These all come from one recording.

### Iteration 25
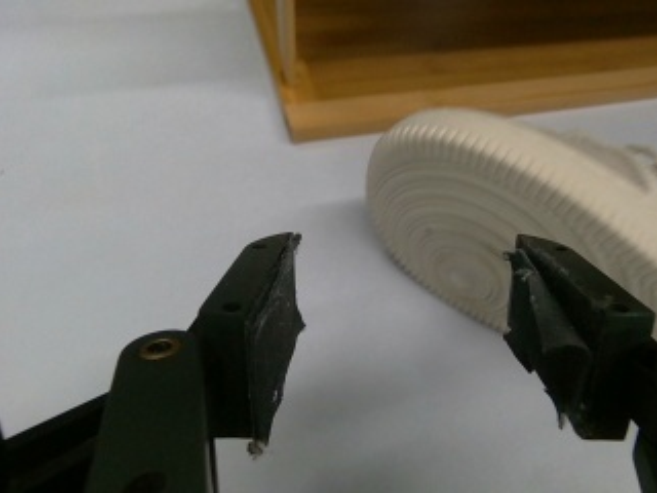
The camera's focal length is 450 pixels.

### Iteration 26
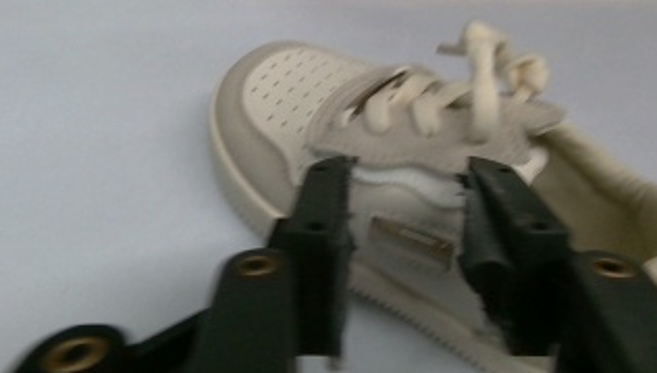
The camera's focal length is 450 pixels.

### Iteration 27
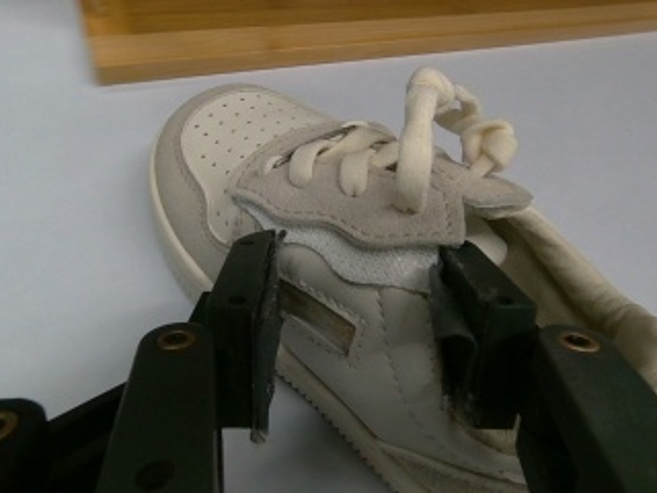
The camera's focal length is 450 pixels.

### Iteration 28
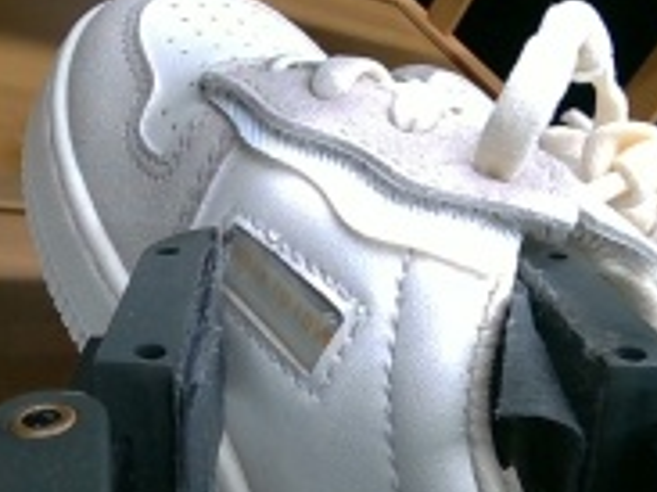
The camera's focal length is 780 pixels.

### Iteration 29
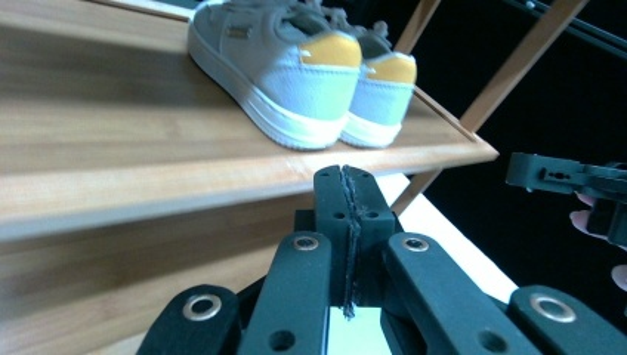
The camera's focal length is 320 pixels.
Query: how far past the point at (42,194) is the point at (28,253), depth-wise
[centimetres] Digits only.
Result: 15
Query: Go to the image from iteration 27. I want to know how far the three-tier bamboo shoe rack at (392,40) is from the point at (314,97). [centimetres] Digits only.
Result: 6
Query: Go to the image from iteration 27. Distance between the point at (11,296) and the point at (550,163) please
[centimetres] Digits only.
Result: 23
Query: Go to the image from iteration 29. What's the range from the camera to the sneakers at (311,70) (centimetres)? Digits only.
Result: 18
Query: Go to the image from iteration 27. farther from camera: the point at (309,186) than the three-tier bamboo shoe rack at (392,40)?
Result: no
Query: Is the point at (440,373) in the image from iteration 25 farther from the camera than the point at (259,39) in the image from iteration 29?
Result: no
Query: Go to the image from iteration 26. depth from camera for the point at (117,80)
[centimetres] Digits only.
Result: 19
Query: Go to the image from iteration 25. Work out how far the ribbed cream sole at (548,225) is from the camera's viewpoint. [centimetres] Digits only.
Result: 12
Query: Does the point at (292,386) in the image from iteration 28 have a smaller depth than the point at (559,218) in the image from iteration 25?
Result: yes
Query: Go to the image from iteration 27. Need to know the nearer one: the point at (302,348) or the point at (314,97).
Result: point at (302,348)
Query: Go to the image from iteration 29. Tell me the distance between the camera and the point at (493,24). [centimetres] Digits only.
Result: 107
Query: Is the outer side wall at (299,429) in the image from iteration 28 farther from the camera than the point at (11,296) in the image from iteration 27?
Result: no
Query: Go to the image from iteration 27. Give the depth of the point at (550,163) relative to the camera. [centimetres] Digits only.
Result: 22
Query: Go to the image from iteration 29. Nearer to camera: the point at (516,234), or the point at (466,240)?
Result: point at (466,240)
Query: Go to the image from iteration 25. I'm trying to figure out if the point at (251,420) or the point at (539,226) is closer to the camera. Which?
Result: point at (251,420)
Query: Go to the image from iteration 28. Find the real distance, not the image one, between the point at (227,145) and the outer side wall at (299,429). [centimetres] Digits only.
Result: 4
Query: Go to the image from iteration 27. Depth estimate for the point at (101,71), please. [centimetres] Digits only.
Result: 18
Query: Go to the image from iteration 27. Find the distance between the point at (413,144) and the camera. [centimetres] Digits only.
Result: 9
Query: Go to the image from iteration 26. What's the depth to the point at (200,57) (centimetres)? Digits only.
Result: 21
